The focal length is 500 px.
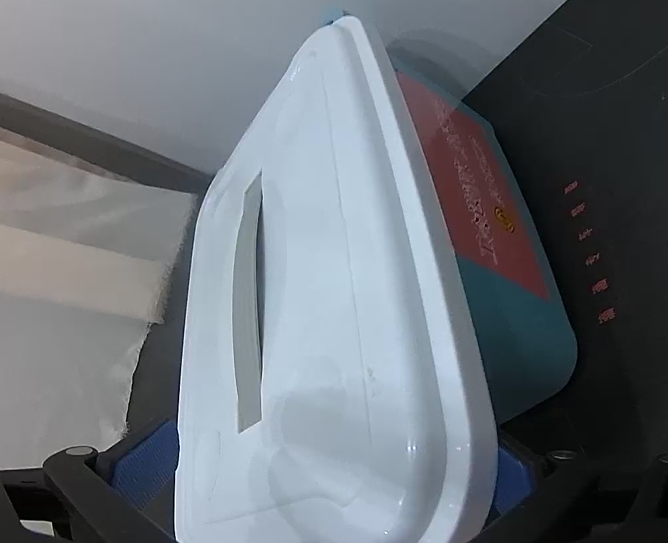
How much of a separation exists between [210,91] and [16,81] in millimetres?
220

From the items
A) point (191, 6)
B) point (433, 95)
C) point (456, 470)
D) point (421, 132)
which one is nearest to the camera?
point (456, 470)

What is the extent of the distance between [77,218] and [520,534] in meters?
0.421

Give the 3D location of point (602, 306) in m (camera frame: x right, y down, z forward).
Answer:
(0.142, 0.016, 0.234)

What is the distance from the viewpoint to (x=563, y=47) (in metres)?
0.316

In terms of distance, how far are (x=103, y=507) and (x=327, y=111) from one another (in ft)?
0.520

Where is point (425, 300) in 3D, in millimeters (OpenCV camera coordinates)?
(22, 7, 120)

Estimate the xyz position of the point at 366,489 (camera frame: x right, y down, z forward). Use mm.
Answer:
(8, 49, 104)

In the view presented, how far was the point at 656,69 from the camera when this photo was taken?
23.5cm

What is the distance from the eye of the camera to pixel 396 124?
0.157 meters

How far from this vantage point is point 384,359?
116 millimetres

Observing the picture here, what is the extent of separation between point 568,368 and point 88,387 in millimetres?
314

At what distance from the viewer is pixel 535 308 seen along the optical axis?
229mm

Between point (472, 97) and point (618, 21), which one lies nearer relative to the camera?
point (618, 21)

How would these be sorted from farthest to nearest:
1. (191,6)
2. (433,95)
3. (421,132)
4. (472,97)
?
(472,97) > (191,6) > (433,95) > (421,132)

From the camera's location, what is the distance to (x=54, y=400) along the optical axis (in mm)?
307

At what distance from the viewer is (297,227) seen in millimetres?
179

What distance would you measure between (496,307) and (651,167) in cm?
12.8

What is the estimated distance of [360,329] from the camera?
12.9 cm

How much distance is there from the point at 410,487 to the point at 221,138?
457 millimetres

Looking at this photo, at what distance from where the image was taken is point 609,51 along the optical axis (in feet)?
0.898

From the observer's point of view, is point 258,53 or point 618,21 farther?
point 258,53

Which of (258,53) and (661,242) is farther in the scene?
(258,53)
